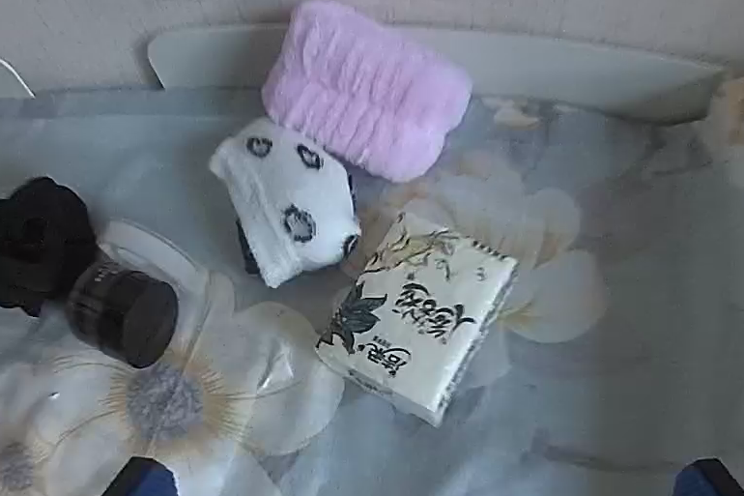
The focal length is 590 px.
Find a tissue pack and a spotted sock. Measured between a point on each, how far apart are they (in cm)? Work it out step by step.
Tissue pack: at (420, 323), depth ≈ 18.3 cm
Spotted sock: at (290, 207), depth ≈ 19.6 cm
Difference in the image plane ≈ 5.8 cm
Depth difference = 19.6 − 18.3 = 1.3 cm
Straight-line distance = √(difference in the image plane² + depth difference²) = √(5.8² + 1.3²) = 5.9 cm
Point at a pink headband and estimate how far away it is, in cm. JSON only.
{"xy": [367, 101], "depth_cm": 19.7}
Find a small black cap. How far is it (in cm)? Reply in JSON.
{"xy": [136, 318], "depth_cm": 19.2}
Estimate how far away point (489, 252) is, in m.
0.194
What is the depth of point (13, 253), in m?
0.190
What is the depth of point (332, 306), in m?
0.206
